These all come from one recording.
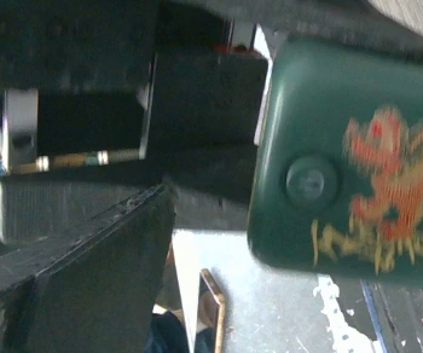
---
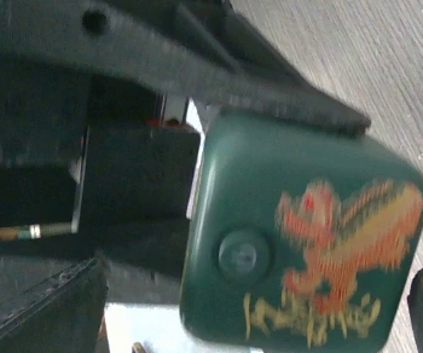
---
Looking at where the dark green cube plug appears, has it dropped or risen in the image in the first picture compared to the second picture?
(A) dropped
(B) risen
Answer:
(B) risen
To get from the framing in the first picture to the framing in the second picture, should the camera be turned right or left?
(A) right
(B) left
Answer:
(A) right
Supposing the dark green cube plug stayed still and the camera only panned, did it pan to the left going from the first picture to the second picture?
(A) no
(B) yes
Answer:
(A) no
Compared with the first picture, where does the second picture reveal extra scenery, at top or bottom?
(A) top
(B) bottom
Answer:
(A) top
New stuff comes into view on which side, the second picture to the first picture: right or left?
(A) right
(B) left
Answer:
(B) left
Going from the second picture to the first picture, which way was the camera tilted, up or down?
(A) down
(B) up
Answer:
(A) down
